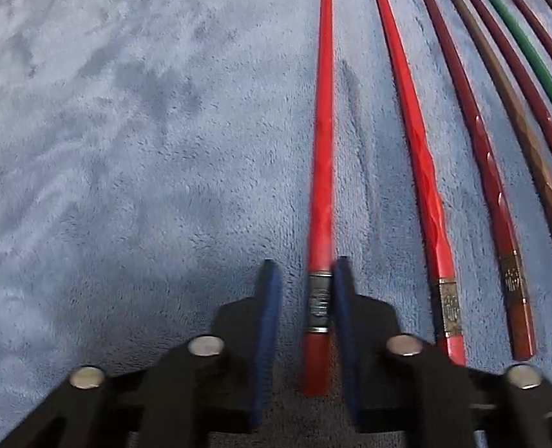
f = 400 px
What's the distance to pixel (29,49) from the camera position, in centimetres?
16.7 centimetres
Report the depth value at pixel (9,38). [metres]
0.171 metres
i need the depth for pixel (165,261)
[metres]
0.129 metres
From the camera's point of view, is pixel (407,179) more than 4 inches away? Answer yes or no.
Yes
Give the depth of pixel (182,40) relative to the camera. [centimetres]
16.6 centimetres
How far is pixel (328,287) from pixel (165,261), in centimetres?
5.4 centimetres
